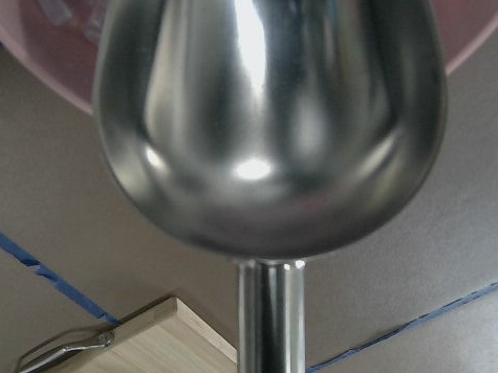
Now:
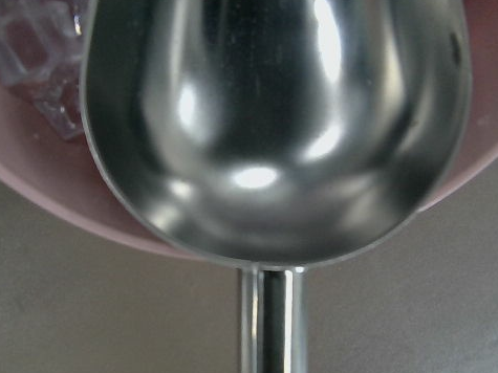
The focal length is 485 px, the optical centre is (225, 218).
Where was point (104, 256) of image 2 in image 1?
hidden
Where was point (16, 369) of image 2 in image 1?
[68, 245]
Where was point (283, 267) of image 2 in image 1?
moved
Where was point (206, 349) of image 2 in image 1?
hidden
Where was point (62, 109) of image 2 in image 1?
hidden
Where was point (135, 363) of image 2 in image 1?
[166, 234]
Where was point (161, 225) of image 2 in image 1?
moved
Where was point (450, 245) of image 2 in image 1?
hidden
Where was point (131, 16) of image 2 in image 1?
moved
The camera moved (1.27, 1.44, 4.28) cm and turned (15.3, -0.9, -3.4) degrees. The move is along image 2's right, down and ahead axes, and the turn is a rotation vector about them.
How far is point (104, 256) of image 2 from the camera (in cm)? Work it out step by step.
Same point in image 1: hidden, so can't triangulate
Depth ≈ 25.3 cm
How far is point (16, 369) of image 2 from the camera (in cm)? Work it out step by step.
Same point in image 1: (68, 245)
Lens distortion: small
Without the rotation = (68, 245) rotated by (-15.3, 0.9, 3.4) degrees = (63, 370)
Parallax in x = 63 - 16 = 47 px
Pixels from centre = 63 - 225 = -162 px
Depth = (focal length · move right - pixels from centre · move ahead) / parallax = (485 · 1.27 - (-162) · 4.28) / 47 = (615.95 - (-693.36)) / 47 = 1309.31 / 47 = 27.9 cm
